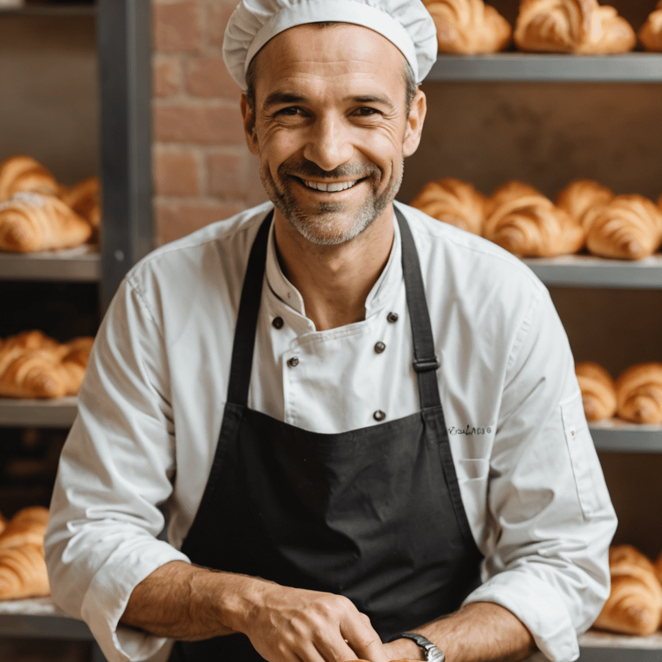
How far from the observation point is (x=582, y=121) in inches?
132

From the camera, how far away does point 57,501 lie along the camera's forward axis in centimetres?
182

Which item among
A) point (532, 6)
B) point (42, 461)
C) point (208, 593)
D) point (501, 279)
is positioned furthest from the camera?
point (42, 461)

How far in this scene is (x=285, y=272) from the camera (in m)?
1.90

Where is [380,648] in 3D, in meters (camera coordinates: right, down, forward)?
(0.06, 0.40, 1.38)

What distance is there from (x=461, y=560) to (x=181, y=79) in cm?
147

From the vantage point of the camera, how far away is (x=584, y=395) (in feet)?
9.01

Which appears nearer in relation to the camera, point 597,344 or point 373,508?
point 373,508

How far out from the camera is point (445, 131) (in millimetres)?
3420

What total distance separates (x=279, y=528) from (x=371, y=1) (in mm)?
836

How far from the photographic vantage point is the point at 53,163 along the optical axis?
3389mm

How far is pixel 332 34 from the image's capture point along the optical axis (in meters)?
1.71

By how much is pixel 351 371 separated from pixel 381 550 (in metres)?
0.30

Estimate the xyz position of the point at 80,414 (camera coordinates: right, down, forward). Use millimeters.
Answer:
(-410, 138, 1850)

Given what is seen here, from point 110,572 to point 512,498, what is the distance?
2.14 ft

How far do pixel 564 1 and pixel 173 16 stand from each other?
93 centimetres

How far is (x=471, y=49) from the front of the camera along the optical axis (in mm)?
2676

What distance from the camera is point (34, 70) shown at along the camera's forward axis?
3349mm

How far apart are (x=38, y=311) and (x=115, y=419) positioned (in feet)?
5.31

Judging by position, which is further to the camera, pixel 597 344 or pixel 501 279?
pixel 597 344

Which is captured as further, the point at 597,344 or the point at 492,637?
the point at 597,344

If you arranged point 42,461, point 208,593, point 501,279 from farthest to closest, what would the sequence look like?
1. point 42,461
2. point 501,279
3. point 208,593

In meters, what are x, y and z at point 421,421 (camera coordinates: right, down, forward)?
(0.15, 0.15, 1.85)
